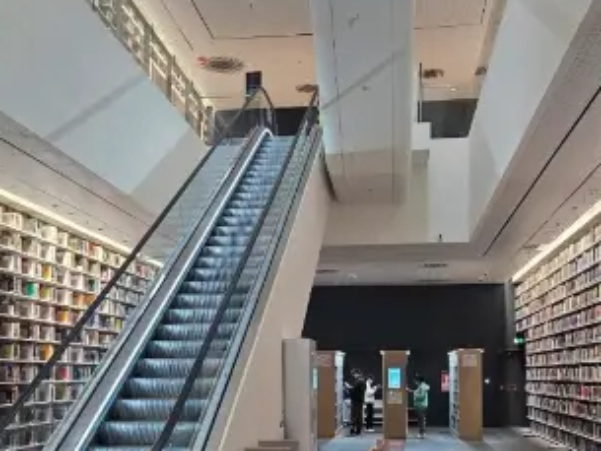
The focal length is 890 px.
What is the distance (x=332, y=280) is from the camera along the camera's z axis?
74.8 ft

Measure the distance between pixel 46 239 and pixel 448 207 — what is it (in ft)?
24.0

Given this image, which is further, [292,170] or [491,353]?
[491,353]

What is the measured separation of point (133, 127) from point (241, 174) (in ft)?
5.62

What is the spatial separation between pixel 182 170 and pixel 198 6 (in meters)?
2.83

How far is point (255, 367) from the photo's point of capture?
752 cm

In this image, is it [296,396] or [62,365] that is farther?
[296,396]

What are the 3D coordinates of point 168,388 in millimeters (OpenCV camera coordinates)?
(-1141, 1414, 7549)

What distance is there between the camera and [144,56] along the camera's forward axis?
43.8 feet

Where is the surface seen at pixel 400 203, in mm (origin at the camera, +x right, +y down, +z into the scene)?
(1846, -378, 16445)

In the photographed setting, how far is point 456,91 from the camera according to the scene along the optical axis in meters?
19.7

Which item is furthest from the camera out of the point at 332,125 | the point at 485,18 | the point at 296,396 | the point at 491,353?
the point at 491,353

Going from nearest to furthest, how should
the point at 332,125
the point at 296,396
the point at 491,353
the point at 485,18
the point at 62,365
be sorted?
the point at 62,365
the point at 296,396
the point at 332,125
the point at 485,18
the point at 491,353

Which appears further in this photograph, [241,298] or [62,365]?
[241,298]

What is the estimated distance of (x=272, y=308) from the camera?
8.61m

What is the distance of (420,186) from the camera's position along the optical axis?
16.5 metres

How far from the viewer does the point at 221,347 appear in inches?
291

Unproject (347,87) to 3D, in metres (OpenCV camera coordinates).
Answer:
(0.57, -1.64, 10.90)

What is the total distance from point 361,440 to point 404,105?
896 centimetres

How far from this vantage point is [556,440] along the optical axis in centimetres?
1636

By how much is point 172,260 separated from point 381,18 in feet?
10.6

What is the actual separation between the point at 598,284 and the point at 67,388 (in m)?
8.95

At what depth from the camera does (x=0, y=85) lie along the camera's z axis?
26.5ft
